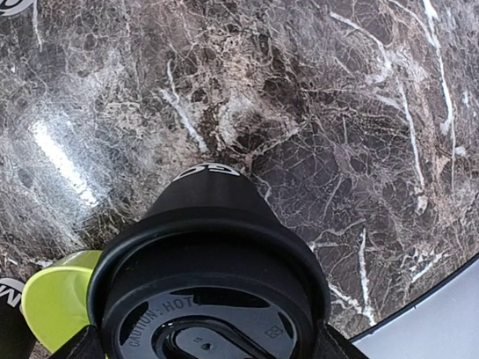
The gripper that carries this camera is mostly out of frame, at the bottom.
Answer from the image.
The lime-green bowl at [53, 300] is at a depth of 19.8 cm.
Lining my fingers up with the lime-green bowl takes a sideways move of 11.7 cm to the left.
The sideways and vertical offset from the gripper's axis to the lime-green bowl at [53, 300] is 11.7 cm to the left and 7.3 cm down.
